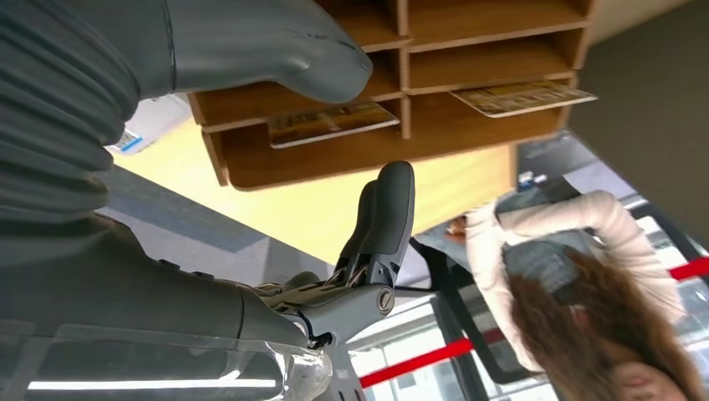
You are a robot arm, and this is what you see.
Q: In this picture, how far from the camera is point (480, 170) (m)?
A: 0.509 metres
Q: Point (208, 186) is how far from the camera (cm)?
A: 39.2 centimetres
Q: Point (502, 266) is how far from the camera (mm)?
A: 934 millimetres
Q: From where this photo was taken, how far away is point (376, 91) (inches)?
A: 7.1 inches
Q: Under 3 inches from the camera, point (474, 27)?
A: No
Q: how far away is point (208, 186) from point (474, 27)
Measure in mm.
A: 313 millimetres
